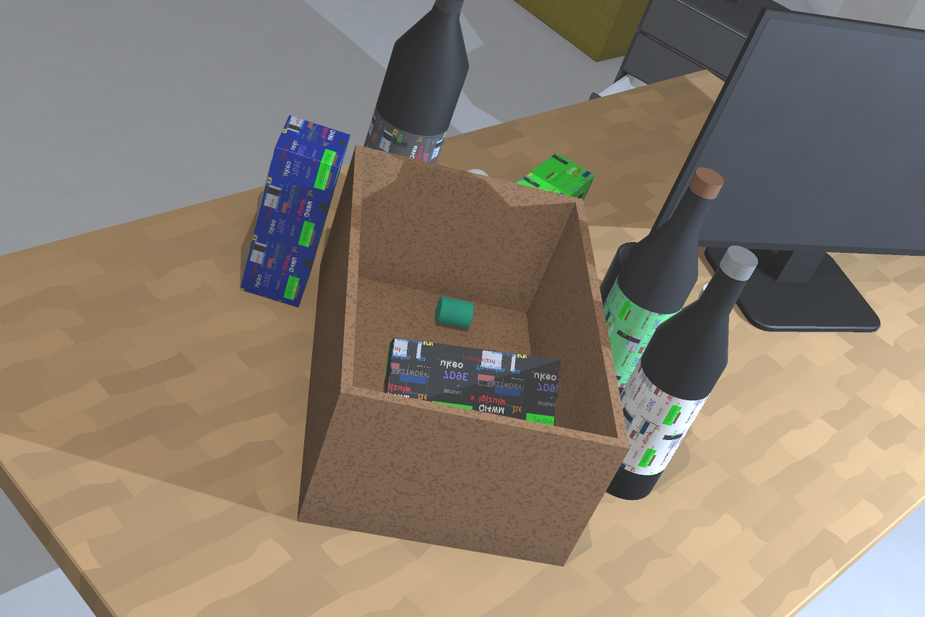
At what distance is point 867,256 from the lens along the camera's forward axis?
1.82 metres

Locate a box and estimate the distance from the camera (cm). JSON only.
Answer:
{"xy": [293, 210], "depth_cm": 126.8}

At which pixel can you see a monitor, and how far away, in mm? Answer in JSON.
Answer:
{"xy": [814, 164], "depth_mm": 1513}

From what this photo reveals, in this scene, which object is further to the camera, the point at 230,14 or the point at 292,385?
the point at 230,14

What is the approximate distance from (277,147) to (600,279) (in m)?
0.51

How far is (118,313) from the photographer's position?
4.121 ft

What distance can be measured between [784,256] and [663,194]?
0.690ft

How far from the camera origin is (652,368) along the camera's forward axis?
118.3cm

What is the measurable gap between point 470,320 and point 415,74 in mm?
279

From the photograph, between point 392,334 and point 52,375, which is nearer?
point 52,375

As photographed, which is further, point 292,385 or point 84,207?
point 84,207

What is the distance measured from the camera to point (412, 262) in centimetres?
140.3

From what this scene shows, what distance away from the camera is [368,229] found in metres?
1.37

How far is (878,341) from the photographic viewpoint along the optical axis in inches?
64.95

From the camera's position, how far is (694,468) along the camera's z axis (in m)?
1.34

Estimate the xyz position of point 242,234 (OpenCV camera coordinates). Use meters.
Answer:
(-0.254, -0.085, 1.414)

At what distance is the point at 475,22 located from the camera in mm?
3638

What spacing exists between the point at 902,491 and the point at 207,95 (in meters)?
1.99

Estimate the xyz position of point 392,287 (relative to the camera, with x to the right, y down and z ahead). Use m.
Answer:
(-0.081, -0.025, 1.418)
